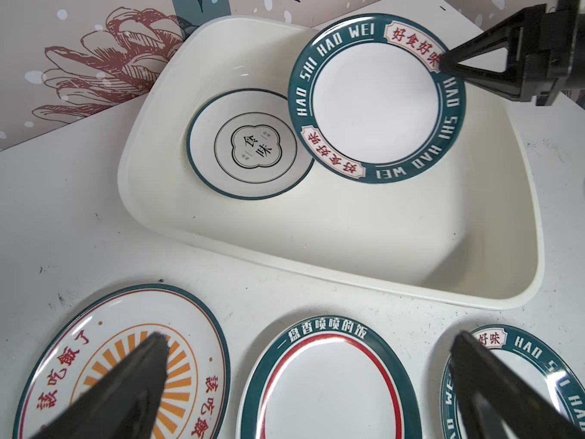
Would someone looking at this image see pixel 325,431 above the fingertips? No.
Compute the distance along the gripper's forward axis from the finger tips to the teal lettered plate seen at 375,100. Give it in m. 0.258 m.
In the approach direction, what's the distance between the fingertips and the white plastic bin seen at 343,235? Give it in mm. 250 mm.
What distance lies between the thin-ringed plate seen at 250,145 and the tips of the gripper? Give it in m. 0.349 m.
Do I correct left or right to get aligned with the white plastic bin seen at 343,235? Right.
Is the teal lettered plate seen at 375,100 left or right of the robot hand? Right.
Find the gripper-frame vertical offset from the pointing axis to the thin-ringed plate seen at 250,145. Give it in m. Down by 0.060 m.
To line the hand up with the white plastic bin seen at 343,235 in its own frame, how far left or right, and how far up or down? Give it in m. Right by 0.050 m and down by 0.147 m.
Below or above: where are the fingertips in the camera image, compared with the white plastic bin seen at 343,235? Below.
